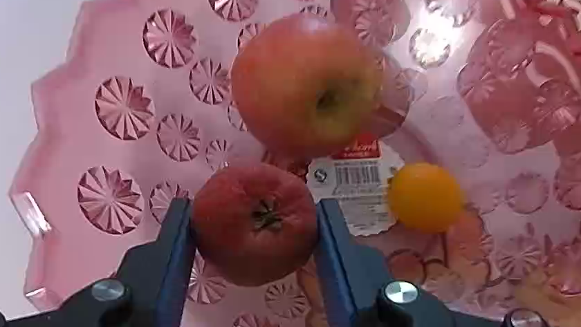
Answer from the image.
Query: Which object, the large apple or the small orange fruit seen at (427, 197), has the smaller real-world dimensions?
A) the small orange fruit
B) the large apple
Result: A
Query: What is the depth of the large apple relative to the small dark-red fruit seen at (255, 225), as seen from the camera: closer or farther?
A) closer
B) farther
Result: B
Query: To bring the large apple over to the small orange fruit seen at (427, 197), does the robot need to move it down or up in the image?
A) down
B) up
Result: A
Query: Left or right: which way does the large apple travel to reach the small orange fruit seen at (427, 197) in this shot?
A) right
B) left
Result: A
